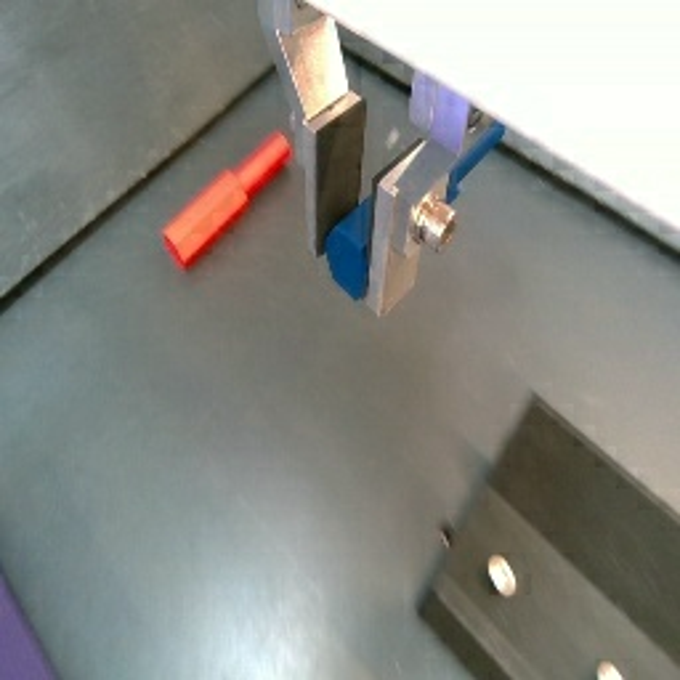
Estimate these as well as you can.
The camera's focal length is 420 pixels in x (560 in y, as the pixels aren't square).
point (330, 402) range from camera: 23.2 centimeters
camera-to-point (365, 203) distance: 15.8 centimeters
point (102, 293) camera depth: 26.6 centimeters
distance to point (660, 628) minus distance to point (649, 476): -3.7 centimeters
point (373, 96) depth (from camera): 33.8 centimeters
